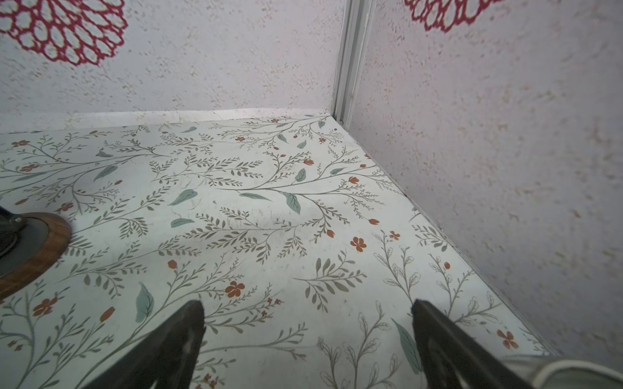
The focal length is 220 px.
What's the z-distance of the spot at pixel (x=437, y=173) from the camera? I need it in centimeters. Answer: 31.8 cm.
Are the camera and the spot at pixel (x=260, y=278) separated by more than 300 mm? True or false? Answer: False.
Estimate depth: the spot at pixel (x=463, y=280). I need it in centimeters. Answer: 21.2 cm.
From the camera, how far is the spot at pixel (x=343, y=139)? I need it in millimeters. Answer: 401 mm.
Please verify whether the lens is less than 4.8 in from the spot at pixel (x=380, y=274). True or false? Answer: False.
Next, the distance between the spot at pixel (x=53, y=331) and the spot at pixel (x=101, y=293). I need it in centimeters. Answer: 3.0 cm.
